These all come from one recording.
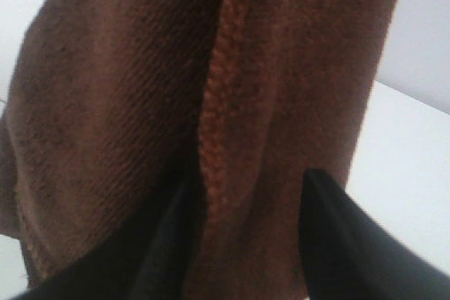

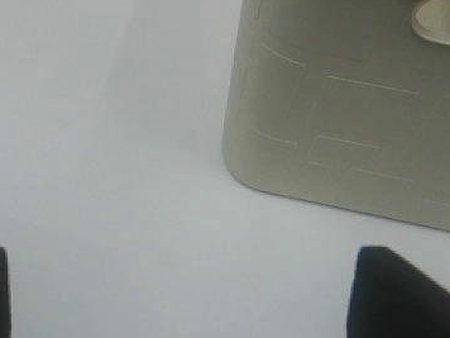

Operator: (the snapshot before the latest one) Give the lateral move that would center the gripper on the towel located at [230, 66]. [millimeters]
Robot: Should be 4 mm left.
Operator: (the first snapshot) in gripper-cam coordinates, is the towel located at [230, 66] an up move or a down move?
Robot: Nudge it up.
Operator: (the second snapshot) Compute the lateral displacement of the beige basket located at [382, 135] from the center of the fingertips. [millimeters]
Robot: That's 118 mm right.
